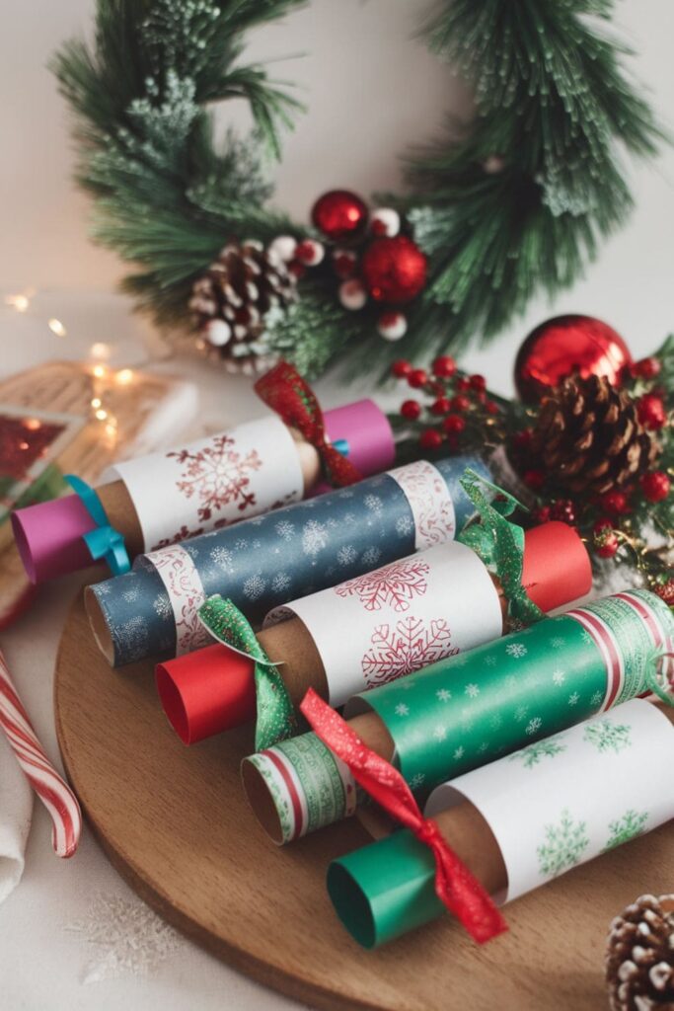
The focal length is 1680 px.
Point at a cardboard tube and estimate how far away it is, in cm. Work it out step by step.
Position in the image: (302, 657)
Opposite edges: (165, 701), (585, 555)
Span in the image = √((585 − 165)² + (701 − 555)²) = 445 px
True span ≈ 21.4 cm
Distance from the camera = focal length × true span ÷ span in the image = 1680 × 21.4 ÷ 445 = 80.8 cm
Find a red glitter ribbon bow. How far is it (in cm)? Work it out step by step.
Position in the image: (410, 816)
Opposite edges: (306, 692), (498, 933)
Span in the image = √((498 − 306)² + (933 − 692)²) = 308 px
True span ≈ 13.5 cm
Distance from the camera = focal length × true span ÷ span in the image = 1680 × 13.5 ÷ 308 = 73.6 cm
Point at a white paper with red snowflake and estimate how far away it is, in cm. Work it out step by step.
Position in the image: (398, 618)
Opposite edges: (264, 624), (493, 585)
Span in the image = √((493 − 264)² + (624 − 585)²) = 232 px
True span ≈ 11.4 cm
Distance from the camera = focal length × true span ÷ span in the image = 1680 × 11.4 ÷ 232 = 82.6 cm
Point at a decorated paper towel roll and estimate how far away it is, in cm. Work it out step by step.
Position in the image: (372, 626)
Opposite edges: (163, 702), (584, 553)
Span in the image = √((584 − 163)² + (702 − 553)²) = 447 px
True span ≈ 21.8 cm
Distance from the camera = focal length × true span ÷ span in the image = 1680 × 21.8 ÷ 447 = 81.9 cm
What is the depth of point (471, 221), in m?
1.115
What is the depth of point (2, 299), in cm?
115.5
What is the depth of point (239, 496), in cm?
92.8
